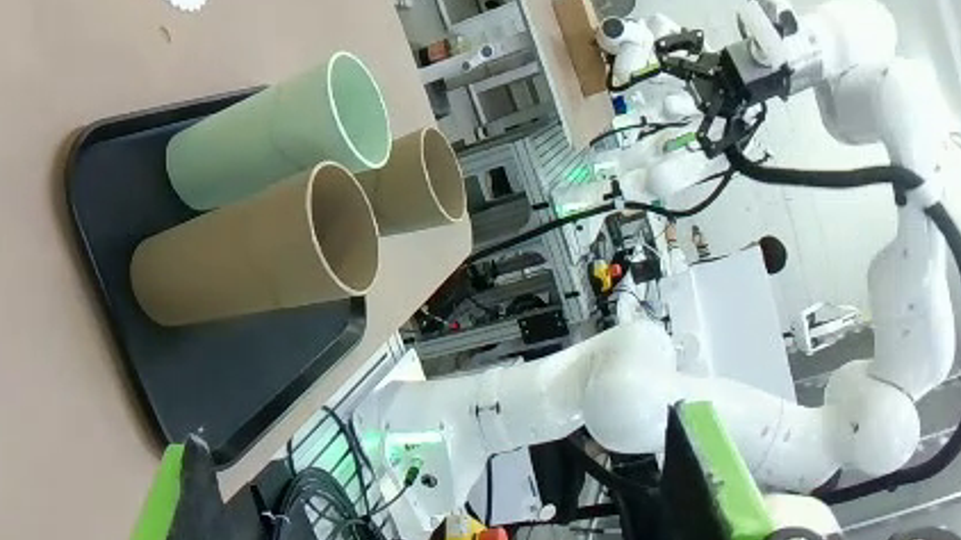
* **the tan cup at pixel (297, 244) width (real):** 7 centimeters
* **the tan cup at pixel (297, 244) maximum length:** 17 centimeters
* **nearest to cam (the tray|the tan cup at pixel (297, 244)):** the tan cup
